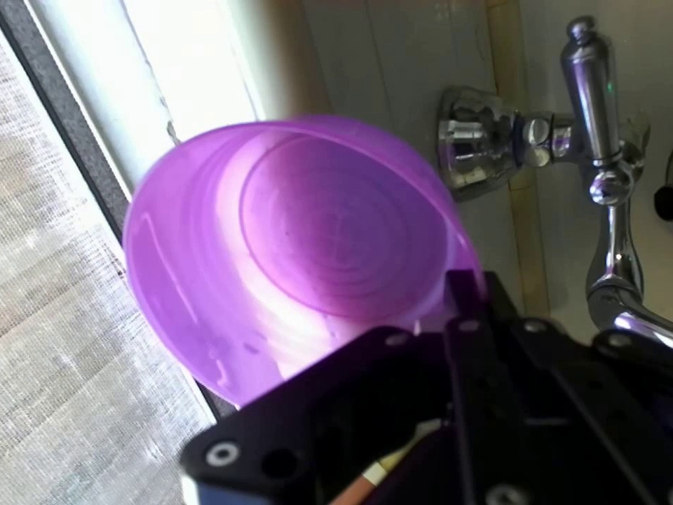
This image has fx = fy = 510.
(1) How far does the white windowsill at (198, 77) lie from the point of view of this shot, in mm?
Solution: 200 mm
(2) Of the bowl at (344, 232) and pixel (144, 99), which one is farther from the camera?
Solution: pixel (144, 99)
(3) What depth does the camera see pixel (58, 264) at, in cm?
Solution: 30.6 cm
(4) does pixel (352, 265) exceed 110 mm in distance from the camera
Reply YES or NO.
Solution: YES
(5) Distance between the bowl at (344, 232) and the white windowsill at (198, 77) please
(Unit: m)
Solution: 0.082 m
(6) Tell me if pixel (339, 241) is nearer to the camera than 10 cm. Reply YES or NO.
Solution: NO
